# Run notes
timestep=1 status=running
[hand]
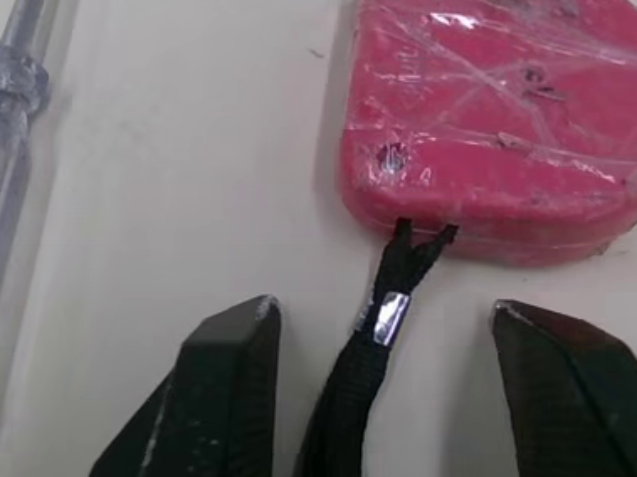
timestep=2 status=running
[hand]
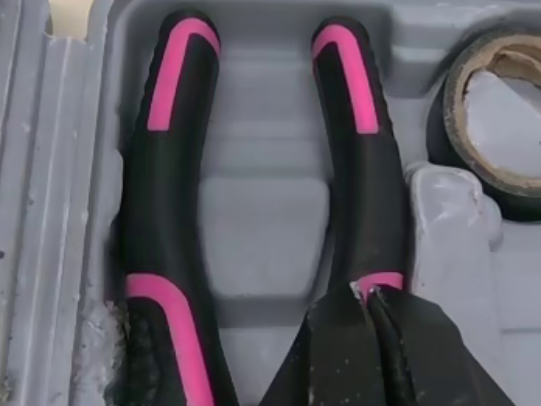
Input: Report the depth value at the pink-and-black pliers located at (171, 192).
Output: ~11.2 centimetres
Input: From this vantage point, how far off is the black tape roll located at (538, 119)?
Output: ~12.9 centimetres
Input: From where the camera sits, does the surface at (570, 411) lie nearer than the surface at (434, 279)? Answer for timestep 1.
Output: yes
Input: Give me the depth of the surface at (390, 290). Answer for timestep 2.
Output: ~9.1 centimetres
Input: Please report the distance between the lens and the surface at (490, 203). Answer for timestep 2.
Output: ~11.7 centimetres
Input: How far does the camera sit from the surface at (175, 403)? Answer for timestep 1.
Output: ~7.7 centimetres
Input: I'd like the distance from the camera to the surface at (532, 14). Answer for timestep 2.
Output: ~12.9 centimetres
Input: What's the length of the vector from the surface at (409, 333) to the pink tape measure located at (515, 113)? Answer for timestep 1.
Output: ~4.0 centimetres
